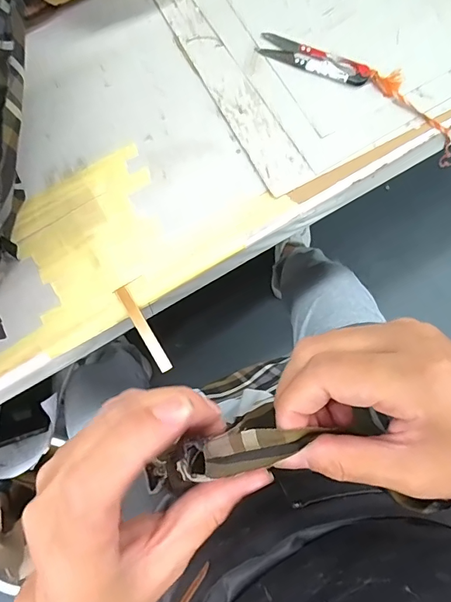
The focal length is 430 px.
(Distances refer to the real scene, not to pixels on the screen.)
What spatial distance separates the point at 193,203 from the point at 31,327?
17.1cm

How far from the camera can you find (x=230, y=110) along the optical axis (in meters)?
0.39

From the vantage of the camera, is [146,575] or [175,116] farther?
[175,116]

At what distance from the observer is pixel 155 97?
395 millimetres

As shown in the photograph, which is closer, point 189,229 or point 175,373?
point 189,229

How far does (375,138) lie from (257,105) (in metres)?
0.11

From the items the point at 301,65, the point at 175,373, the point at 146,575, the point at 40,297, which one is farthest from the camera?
the point at 175,373

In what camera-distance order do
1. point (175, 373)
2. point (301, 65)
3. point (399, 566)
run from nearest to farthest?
1. point (399, 566)
2. point (301, 65)
3. point (175, 373)

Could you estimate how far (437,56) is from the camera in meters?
0.40

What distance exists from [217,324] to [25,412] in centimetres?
53.4

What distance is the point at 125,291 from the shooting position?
35.9 cm

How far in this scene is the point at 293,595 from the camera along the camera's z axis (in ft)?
0.91

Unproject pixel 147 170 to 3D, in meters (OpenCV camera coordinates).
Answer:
(-0.069, -0.116, 0.381)

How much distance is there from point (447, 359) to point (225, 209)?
25.0 centimetres

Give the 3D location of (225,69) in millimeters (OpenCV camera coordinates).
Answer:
(0, -215, 400)

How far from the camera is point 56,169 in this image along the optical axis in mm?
383

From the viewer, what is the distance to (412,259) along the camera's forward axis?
1.37 metres

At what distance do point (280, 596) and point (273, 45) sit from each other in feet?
1.48

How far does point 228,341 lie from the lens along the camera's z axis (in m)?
1.10

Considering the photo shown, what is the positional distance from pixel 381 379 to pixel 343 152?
0.888 feet

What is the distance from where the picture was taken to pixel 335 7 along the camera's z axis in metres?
0.41

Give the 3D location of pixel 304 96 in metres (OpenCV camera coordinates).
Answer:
(0.072, -0.186, 0.392)

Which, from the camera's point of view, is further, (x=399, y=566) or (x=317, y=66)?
(x=317, y=66)
